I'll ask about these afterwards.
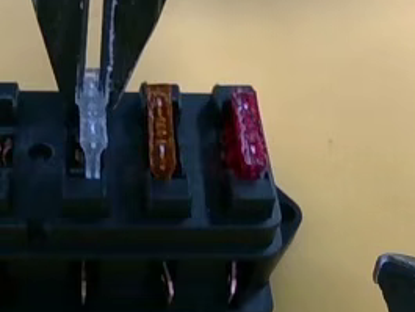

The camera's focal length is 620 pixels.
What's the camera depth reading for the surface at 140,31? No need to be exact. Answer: 110 mm
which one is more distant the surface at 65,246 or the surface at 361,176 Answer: the surface at 361,176
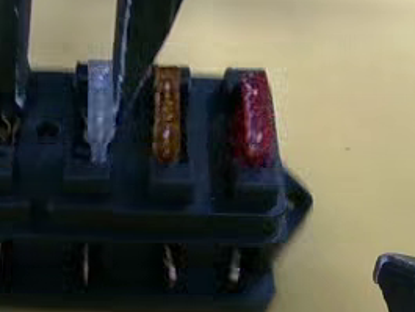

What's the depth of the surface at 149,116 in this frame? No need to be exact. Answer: 126 mm
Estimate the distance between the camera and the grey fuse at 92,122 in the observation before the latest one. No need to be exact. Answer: 115 mm
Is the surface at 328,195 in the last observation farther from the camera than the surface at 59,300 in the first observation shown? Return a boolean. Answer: true
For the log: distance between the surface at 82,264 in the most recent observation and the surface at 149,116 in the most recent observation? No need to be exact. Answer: 33 mm
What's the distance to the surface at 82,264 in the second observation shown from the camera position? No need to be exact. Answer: 121 mm
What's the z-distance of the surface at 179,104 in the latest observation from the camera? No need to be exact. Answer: 124 mm
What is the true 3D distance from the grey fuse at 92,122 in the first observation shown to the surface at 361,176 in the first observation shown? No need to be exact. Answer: 74 mm
